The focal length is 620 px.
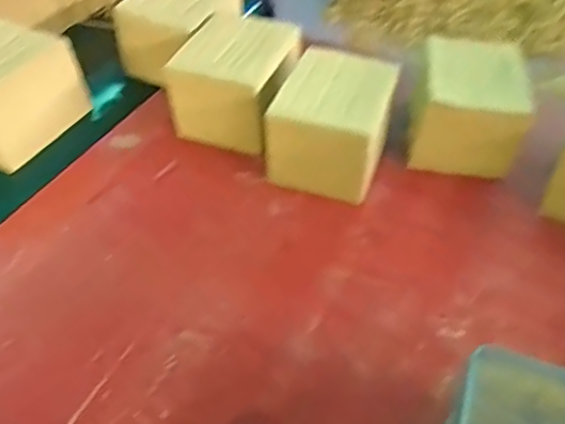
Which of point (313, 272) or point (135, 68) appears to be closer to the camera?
point (313, 272)

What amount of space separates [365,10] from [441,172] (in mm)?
2150

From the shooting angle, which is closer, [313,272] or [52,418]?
[52,418]

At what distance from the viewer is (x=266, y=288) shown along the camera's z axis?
0.64 meters

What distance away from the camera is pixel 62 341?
0.57m

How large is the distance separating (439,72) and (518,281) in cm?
27.5

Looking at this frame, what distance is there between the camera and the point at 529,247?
2.283ft

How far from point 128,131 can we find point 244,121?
0.18 meters

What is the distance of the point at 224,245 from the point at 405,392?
0.25 meters

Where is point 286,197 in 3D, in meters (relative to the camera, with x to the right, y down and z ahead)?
(0.005, -0.018, 0.753)

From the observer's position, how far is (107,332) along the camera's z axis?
58.2 centimetres

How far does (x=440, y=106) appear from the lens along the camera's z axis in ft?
2.33

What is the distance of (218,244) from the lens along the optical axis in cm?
68.6

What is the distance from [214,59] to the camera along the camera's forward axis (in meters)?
0.75

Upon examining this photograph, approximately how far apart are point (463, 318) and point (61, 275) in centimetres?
40.9

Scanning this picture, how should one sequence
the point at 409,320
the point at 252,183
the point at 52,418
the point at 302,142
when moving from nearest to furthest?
the point at 52,418 → the point at 409,320 → the point at 302,142 → the point at 252,183

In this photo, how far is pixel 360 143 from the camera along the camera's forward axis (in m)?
0.66

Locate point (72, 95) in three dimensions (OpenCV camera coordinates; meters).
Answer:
(-0.273, -0.151, 0.792)

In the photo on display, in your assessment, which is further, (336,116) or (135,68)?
(135,68)

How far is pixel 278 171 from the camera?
73.8 cm

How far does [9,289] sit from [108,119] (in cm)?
31.8

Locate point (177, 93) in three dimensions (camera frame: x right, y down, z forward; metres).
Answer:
(-0.131, -0.149, 0.771)

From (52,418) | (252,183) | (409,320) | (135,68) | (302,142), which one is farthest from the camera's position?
(135,68)
